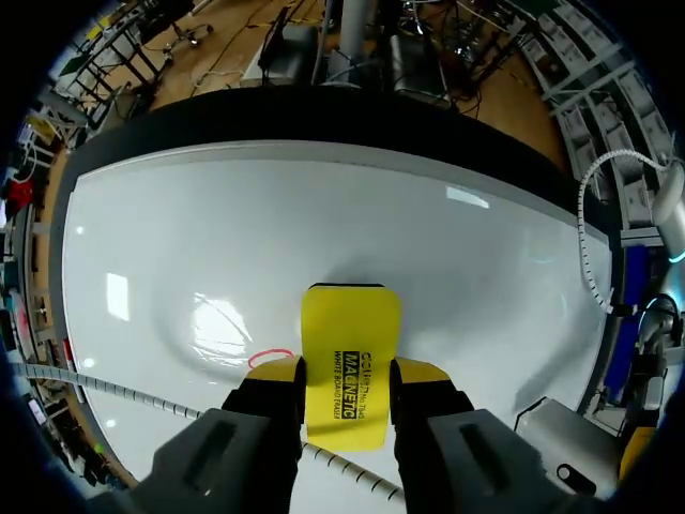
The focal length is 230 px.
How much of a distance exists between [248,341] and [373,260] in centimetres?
10.4

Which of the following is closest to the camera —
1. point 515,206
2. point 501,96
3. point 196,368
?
point 196,368

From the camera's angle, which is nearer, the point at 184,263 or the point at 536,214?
the point at 184,263

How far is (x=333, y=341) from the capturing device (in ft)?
0.314

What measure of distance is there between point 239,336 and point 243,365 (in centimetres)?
2.3

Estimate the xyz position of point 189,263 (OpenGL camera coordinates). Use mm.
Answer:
(-119, -1, -139)

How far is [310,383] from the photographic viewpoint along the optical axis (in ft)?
0.312

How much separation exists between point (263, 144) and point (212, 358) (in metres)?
0.167

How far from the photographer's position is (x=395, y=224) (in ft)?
0.492

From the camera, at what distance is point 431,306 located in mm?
152

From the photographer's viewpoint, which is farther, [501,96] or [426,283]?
[501,96]

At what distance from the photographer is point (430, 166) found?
152 mm

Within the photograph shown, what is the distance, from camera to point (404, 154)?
0.150 metres

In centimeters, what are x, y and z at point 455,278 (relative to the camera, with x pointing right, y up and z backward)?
(7.9, -1.2, -15.3)

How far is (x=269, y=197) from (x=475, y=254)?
0.518 ft

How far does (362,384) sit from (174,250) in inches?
6.42

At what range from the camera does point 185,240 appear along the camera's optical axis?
13.9 cm

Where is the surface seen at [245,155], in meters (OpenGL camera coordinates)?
(-0.076, 0.079, -0.142)

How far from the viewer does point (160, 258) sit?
0.450 ft

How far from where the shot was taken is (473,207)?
15.5 centimetres

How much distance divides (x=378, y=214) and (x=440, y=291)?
0.071 metres

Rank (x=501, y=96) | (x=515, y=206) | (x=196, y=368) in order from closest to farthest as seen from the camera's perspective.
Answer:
(x=196, y=368)
(x=515, y=206)
(x=501, y=96)
